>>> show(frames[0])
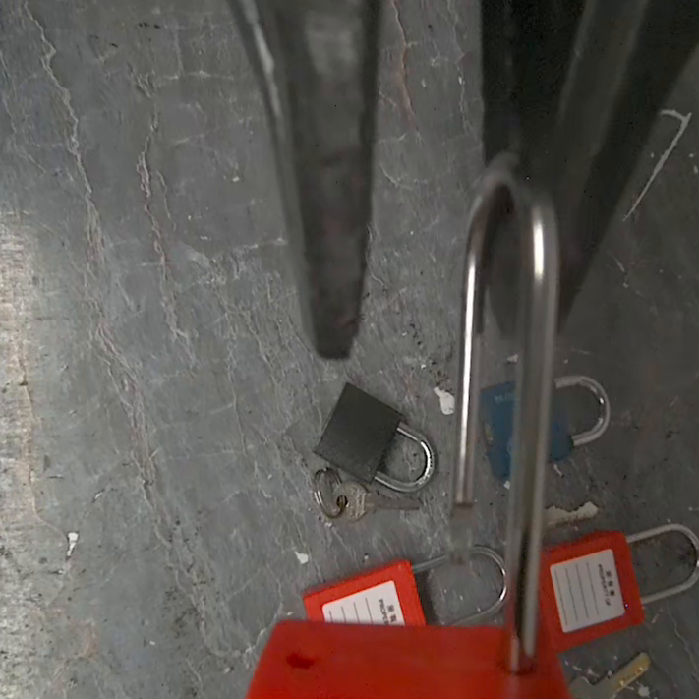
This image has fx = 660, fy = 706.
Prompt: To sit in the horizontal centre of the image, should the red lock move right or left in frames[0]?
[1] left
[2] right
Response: 1

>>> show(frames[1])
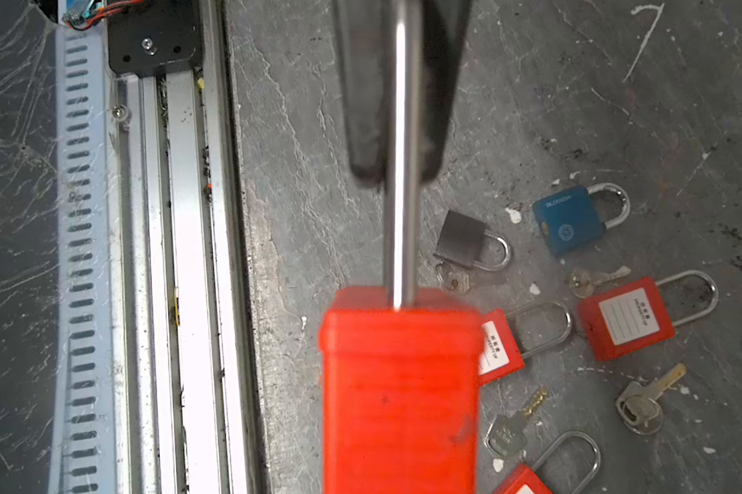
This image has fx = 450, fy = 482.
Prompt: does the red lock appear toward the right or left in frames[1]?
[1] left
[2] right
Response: 2

